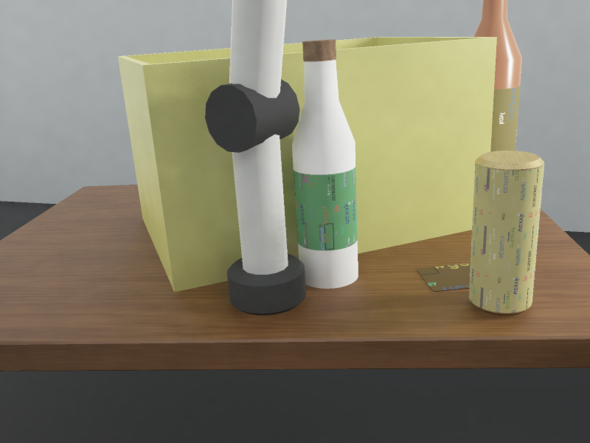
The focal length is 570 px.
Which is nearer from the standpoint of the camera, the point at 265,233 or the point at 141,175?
the point at 265,233

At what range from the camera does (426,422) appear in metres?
1.757

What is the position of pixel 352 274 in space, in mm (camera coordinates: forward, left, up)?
(566, -57, -52)

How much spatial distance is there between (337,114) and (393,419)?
1.474 metres

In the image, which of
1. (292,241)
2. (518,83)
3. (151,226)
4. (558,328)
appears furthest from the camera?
(518,83)

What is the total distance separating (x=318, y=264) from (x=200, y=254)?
11.9cm

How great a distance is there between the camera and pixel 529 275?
1.566 feet

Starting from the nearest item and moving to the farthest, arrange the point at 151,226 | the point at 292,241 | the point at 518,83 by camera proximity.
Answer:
the point at 292,241 → the point at 151,226 → the point at 518,83

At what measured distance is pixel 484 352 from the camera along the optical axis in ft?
1.518

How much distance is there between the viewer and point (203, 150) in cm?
54.1

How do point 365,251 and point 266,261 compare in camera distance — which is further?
point 365,251

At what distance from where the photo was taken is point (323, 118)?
514mm

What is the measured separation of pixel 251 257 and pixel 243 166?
8.3 cm

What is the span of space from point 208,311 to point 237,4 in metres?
0.268

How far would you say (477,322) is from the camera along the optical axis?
48.2 cm

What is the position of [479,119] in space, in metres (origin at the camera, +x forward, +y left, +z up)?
(0.645, -0.209, 0.116)

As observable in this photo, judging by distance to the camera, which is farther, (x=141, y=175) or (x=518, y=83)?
(x=518, y=83)

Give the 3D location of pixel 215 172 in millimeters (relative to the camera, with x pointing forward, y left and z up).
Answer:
(551, 77, 47)

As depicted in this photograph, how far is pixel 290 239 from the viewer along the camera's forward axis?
23.71 inches

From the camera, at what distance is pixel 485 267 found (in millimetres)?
480

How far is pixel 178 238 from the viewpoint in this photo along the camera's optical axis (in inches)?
21.92

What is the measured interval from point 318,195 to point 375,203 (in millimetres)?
119

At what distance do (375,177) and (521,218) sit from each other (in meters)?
0.192
